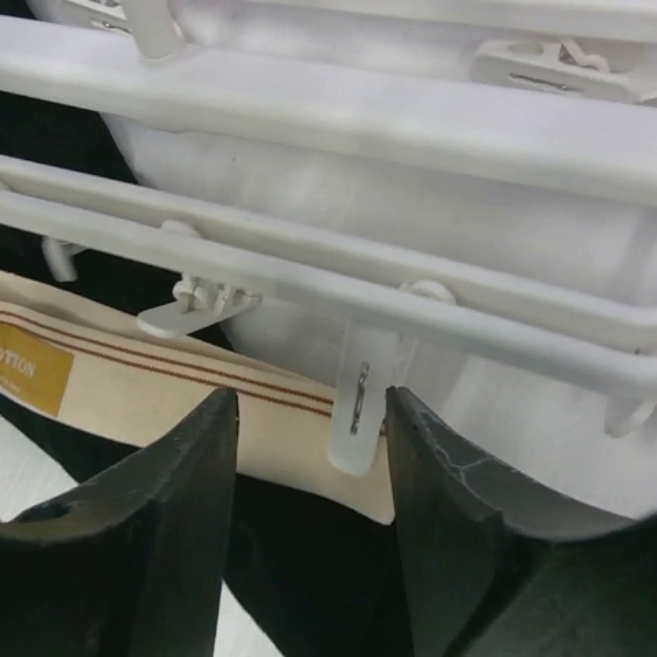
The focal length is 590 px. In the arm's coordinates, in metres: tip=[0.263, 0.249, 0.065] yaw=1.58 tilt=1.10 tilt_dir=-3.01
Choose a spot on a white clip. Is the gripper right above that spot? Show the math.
White clip: at (377, 355)
Spot straight below the gripper: (331, 405)
Error right in the picture ~ 0.015 m
Error up in the picture ~ 0.012 m
Picture right, in the arm's axes = (cos(yaw), sin(yaw)) = (cos(1.58), sin(1.58)) = (-0.009, 1.000)
Picture up, in the arm's axes = (-sin(yaw), cos(yaw)) = (-1.000, -0.009)
Move = error right * picture right + error up * picture up = 0.015 * (-0.009, 1.000) + 0.012 * (-1.000, -0.009) = (-0.012, 0.015) m
Goal = tip + move = (0.263, 0.249) + (-0.012, 0.015) = (0.251, 0.264) m
Distance to move = sqrt((-0.012)**2 + 0.015**2) = 0.019 m
Lined up (within 0.02 m)? 0.019 < 0.02, so yes
